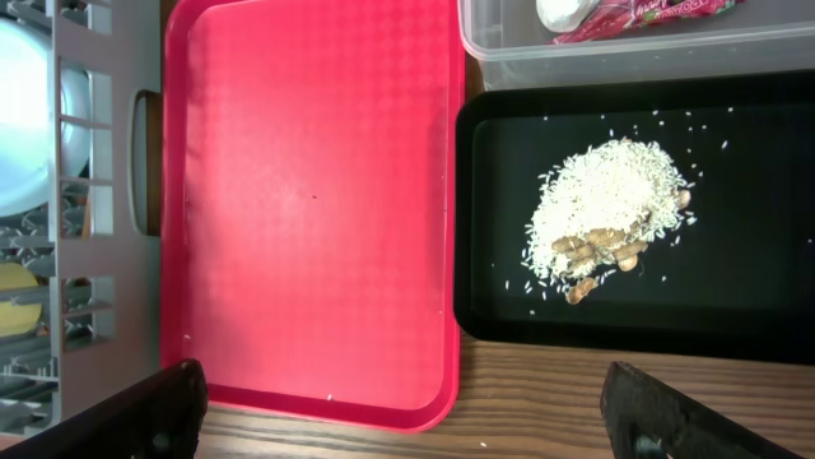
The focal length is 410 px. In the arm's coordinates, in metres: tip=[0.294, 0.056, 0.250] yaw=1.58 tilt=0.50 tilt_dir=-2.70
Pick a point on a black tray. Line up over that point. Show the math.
Black tray: pixel (729, 310)
Spot straight below the gripper: (474, 279)
Error right in the picture ~ 0.184 m
Error up in the picture ~ -0.017 m
Picture right, in the arm's axes = (cos(yaw), sin(yaw)) = (cos(1.58), sin(1.58)) = (-0.009, 1.000)
Picture up, in the arm's axes = (-sin(yaw), cos(yaw)) = (-1.000, -0.009)
Move = error right * picture right + error up * picture up = 0.184 * (-0.009, 1.000) + (-0.017) * (-1.000, -0.009) = (0.015, 0.184) m
New position = tip + move = (0.294, 0.056) + (0.015, 0.184) = (0.309, 0.240) m
Distance to move = sqrt(0.015**2 + 0.184**2) = 0.185 m
Already lined up (within 0.02 m)? 0.185 >= 0.02, so no
